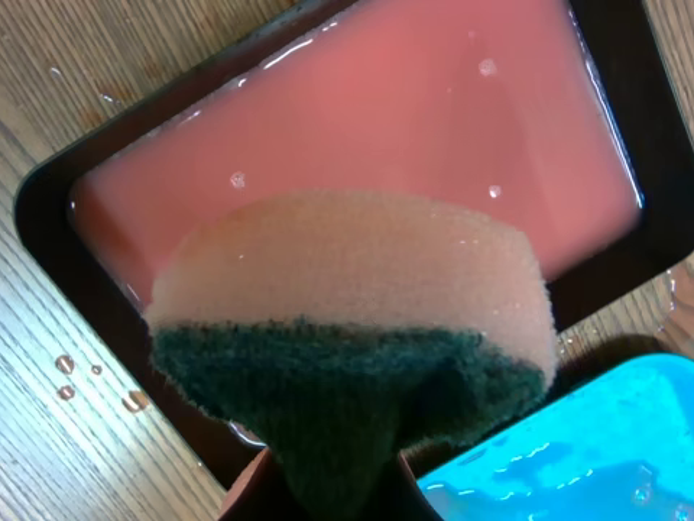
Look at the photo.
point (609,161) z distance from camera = 25 cm
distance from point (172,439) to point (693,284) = 32 cm
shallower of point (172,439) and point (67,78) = point (67,78)
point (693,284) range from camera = 28 cm
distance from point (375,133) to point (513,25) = 8 cm
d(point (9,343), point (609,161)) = 32 cm
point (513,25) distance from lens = 23 cm
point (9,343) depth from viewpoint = 23 cm
